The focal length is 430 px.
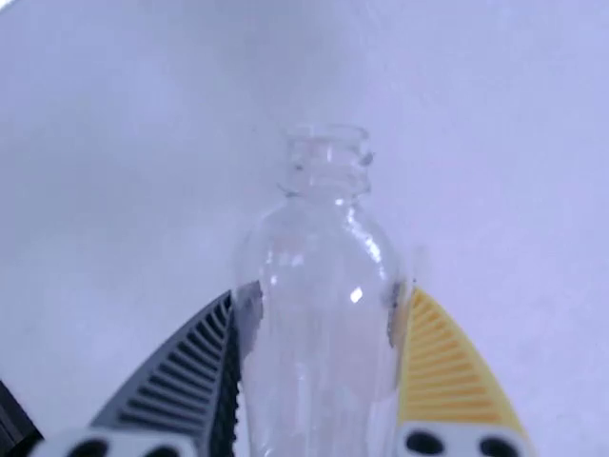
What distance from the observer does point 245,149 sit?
0.774 feet

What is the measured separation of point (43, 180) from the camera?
24.9 cm

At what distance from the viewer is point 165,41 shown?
0.779 ft

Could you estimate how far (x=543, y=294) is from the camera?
22.5 centimetres

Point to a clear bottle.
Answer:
(322, 224)

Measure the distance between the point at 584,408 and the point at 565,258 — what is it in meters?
0.080

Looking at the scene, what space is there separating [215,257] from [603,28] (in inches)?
9.26

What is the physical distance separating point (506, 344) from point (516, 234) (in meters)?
0.058

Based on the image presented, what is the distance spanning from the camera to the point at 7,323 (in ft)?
0.846

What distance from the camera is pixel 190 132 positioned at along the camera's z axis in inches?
9.39

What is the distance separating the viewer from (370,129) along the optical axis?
0.229 metres

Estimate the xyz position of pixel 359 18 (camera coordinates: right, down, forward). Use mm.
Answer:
(28, -112, 227)

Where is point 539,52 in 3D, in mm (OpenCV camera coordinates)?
(119, -91, 219)

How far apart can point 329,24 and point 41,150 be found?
0.581ft

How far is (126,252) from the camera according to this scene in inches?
9.70
